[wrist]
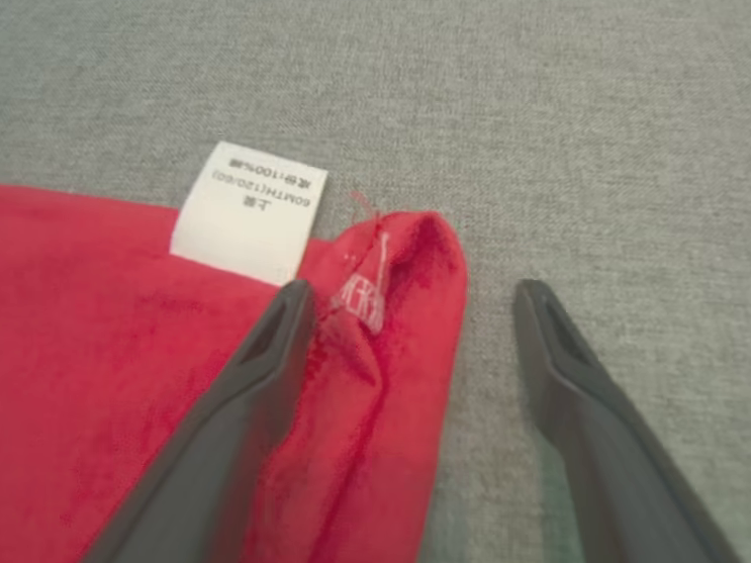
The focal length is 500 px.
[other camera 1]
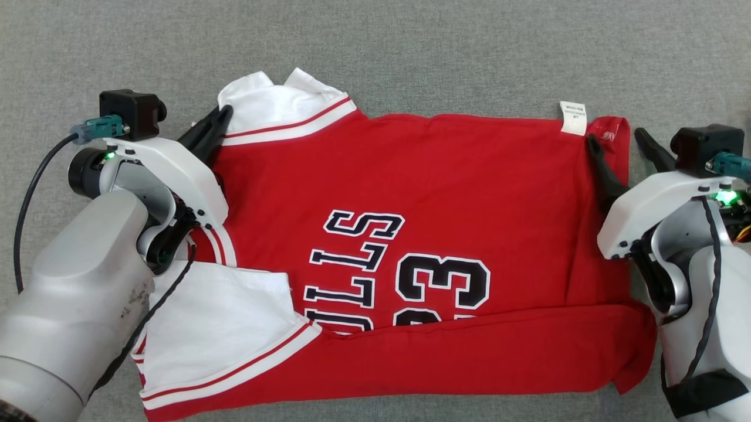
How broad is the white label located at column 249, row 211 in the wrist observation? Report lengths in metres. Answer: A grasp on the white label located at column 249, row 211 in the wrist observation requires a jaw opening of about 0.027 m.
